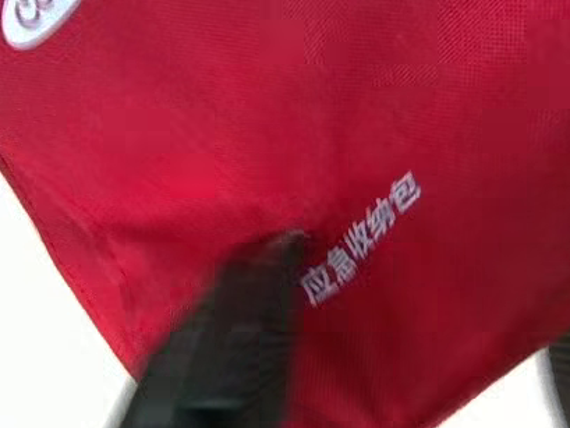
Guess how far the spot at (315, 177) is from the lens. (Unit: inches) 3.9 inches
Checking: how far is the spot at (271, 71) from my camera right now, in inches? 3.9 inches
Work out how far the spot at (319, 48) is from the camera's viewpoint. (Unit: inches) 3.7 inches
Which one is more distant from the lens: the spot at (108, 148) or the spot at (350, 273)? the spot at (108, 148)
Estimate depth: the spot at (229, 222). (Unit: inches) 4.2 inches
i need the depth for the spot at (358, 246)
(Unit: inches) 3.7 inches
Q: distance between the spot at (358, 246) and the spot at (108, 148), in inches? 2.3 inches
